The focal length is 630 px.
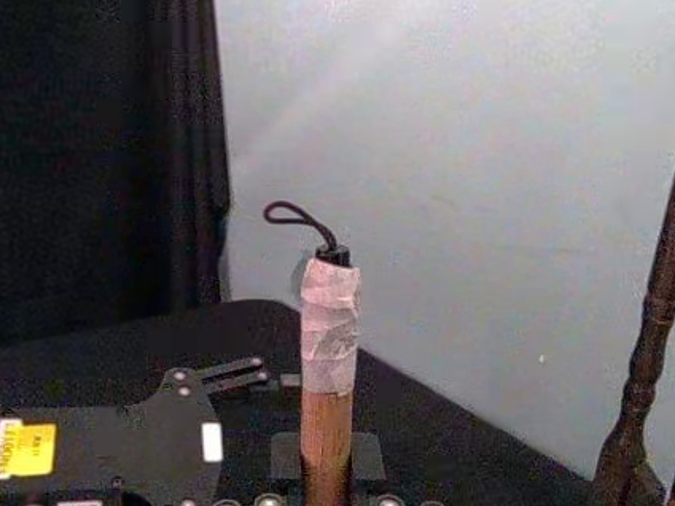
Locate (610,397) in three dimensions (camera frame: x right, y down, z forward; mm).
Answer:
(196, 104, 462)

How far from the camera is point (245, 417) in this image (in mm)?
557

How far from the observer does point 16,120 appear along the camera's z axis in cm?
75.2

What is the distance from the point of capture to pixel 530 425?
1.713 ft

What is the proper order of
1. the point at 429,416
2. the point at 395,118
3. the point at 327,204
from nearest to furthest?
the point at 429,416 < the point at 395,118 < the point at 327,204

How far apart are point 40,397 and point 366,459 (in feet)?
1.703

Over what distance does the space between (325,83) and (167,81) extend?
272mm

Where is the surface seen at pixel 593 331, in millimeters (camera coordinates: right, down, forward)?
(185, 57, 467)

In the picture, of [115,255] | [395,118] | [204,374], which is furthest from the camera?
[115,255]

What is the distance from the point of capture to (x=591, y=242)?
0.458 metres

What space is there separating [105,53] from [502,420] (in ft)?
2.146

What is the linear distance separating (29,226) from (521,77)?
62.5 centimetres

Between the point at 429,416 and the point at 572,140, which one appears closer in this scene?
the point at 572,140

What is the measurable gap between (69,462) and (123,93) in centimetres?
67.4

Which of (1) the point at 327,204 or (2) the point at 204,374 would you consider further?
(1) the point at 327,204

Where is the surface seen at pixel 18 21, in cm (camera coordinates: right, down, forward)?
(-38.7, -28.1, 73.1)

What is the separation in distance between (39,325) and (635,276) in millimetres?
718

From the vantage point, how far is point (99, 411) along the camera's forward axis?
27.3cm

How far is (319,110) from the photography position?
2.268ft

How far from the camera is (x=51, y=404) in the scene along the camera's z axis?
21.81 inches

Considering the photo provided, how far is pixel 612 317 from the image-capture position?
0.453m

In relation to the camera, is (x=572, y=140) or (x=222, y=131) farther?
(x=222, y=131)

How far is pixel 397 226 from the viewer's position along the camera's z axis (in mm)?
619
